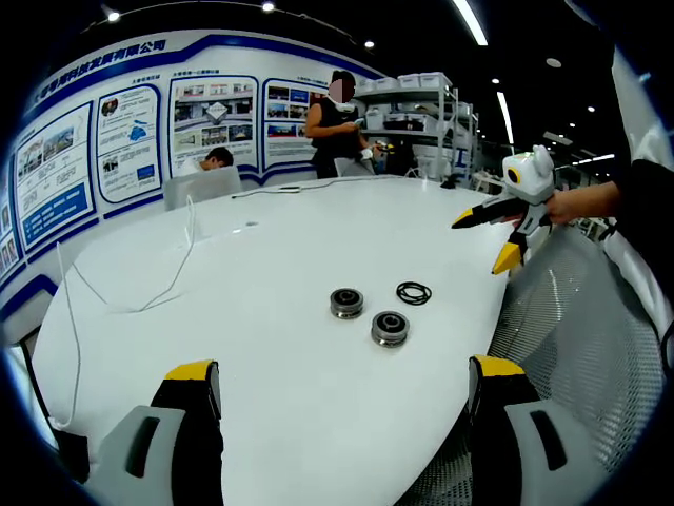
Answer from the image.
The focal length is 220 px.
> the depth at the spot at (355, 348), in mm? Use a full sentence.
The spot at (355, 348) is at a depth of 225 mm.
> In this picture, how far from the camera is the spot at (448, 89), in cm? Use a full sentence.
The camera is separated from the spot at (448, 89) by 174.3 cm.
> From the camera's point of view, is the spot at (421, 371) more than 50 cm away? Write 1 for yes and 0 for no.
0
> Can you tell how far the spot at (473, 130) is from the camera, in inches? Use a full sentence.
The range from the camera to the spot at (473, 130) is 107.7 in.
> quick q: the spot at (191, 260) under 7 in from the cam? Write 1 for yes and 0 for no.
0
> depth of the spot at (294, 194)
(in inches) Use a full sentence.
From the lens, the spot at (294, 194) is about 37.3 in away.
